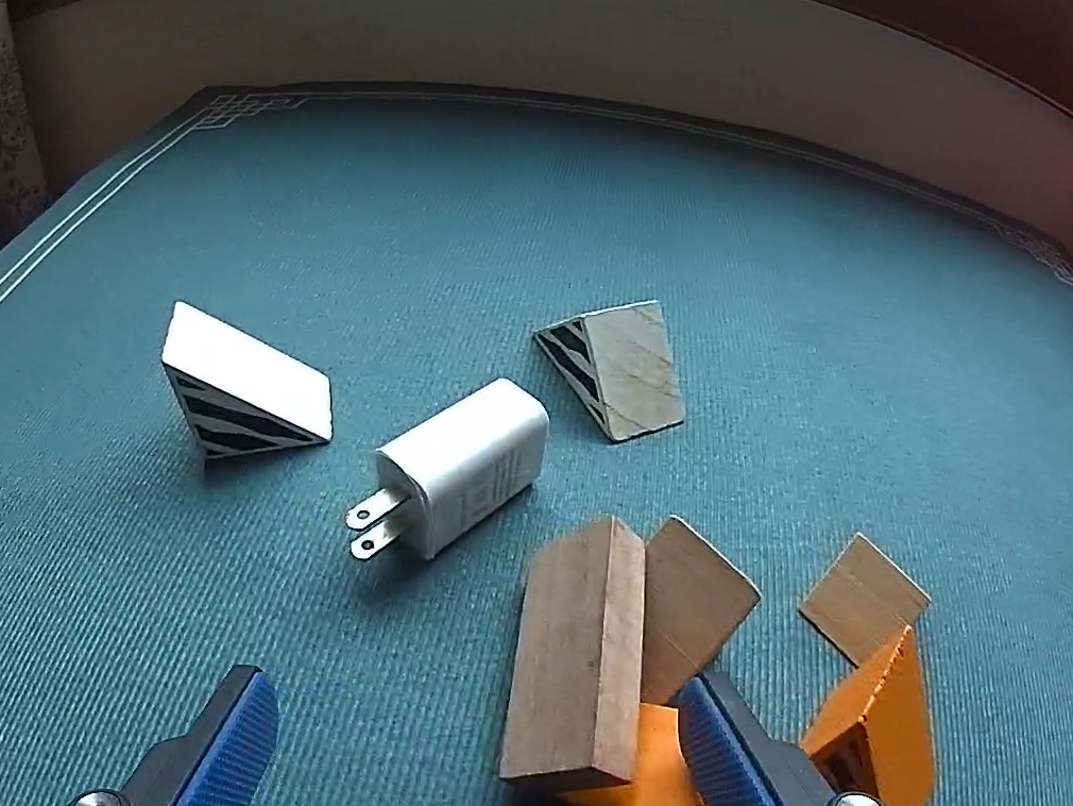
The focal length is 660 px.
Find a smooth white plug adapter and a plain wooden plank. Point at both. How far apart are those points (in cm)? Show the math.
Smooth white plug adapter: at (475, 454), depth ≈ 15.9 cm
Plain wooden plank: at (865, 598), depth ≈ 15.6 cm
Gap in the image plane ≈ 11.4 cm
Depth gap = 15.9 − 15.6 = 0.3 cm
Distance = √(gap in the image plane² + depth gap²) = √(11.4² + 0.3²) = 11.4 cm
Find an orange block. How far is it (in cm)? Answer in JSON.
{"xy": [871, 737], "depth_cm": 10.7}
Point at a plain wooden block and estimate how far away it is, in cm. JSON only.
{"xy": [569, 733], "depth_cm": 12.2}
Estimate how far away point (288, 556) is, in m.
0.173
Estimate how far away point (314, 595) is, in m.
0.166
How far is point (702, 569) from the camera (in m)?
0.145
